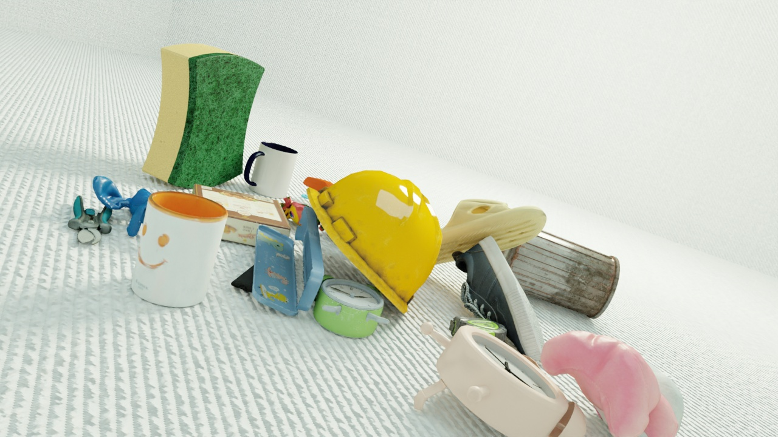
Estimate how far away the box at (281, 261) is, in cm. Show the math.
Edge pixels: (304, 207), (296, 314)
True size across the line of sight ~ 14.1 cm
Apparent size = sqrt((304 - 296)**2 + (314 - 207)**2) = 107 px
Focal length ~ 560 px
Depth = focal length * true size / apparent size = 560 * 14.1 / 107 = 73.8 cm
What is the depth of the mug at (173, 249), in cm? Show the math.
Edge pixels: (191, 194), (162, 306)
True size across the line of sight ~ 12.7 cm
Apparent size = sqrt((191 - 162)**2 + (306 - 194)**2) = 116 px
Depth = focal length * true size / apparent size = 560 * 12.7 / 116 = 61.3 cm
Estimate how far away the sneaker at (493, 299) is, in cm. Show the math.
Edge pixels: (472, 246), (537, 361)
True size across the line of sight ~ 19.6 cm
Apparent size = sqrt((537 - 472)**2 + (361 - 246)**2) = 132 px
Depth = focal length * true size / apparent size = 560 * 19.6 / 132 = 83.2 cm
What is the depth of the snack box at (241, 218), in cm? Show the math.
Edge pixels: (193, 193), (282, 210)
True size across the line of sight ~ 14.4 cm
Apparent size = sqrt((282 - 193)**2 + (210 - 193)**2) = 91 px
Depth = focal length * true size / apparent size = 560 * 14.4 / 91 = 88.6 cm
